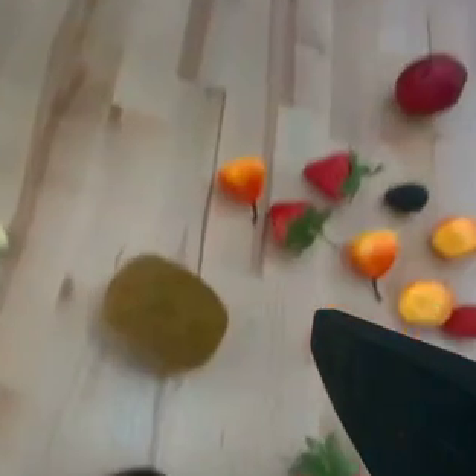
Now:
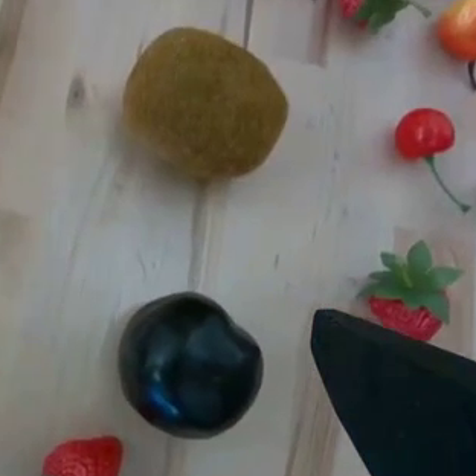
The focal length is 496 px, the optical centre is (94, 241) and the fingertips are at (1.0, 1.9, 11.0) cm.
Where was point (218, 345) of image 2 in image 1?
out of view
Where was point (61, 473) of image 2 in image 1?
out of view
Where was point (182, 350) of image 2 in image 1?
out of view
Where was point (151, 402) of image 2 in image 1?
out of view
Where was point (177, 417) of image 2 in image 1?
out of view
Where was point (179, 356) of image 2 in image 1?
out of view
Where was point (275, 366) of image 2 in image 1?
out of view
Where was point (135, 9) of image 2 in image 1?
[115, 226]
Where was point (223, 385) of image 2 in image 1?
out of view
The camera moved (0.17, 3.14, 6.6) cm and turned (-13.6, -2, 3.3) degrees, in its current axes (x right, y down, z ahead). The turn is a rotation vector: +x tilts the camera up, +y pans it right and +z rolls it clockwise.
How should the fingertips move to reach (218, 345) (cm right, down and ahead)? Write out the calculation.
Match in image 1: out of view, so can't triangulate
Estimated depth ≈ 18.4 cm
Right of the camera = (x − centre x) × depth / focal length = (218 − 94) × 18.4 / 496 = 4.6 cm
Down from the camera = (y − centre y) × depth / focal length = (345 − 241) × 18.4 / 496 = 3.9 cm
From the fingertips = (right, down, depth) − fingertips = (4.6, 3.9, 18.4) − (1.0, 1.9, 11.0) = (3.6, 2.0, 7.4) cm
Between the fingers? no
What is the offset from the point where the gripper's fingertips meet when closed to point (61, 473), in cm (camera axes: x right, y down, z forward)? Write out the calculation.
Match in image 1: out of view, so can't triangulate
Estimated depth ≈ 19.4 cm
Right of the camera = (x − centre x) × depth / focal length = (61 − 94) × 19.4 / 496 = -1.3 cm
Down from the camera = (y − centre y) × depth / focal length = (473 − 241) × 19.4 / 496 = 9.1 cm
From the fingertips = (right, down, depth) − fingertips = (-1.3, 9.1, 19.4) − (1.0, 1.9, 11.0) = (-2.3, 7.2, 8.4) cm
Between the fingers? no
